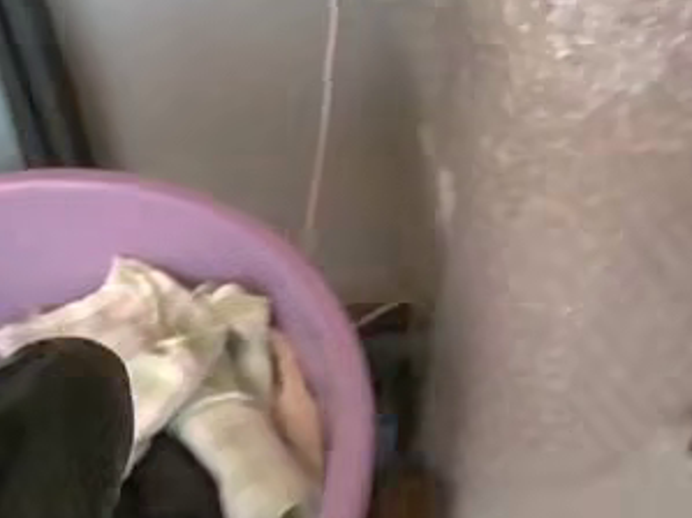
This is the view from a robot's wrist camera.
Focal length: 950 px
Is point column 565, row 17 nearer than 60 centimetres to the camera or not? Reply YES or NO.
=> YES.
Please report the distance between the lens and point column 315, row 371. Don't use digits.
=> Forty-one centimetres.
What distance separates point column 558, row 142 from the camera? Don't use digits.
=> Thirty-five centimetres.
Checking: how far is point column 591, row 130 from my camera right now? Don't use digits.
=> Thirty-four centimetres.
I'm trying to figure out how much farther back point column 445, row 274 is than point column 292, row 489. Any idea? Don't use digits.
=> Nine centimetres.
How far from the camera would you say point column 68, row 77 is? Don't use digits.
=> Ninety-one centimetres.
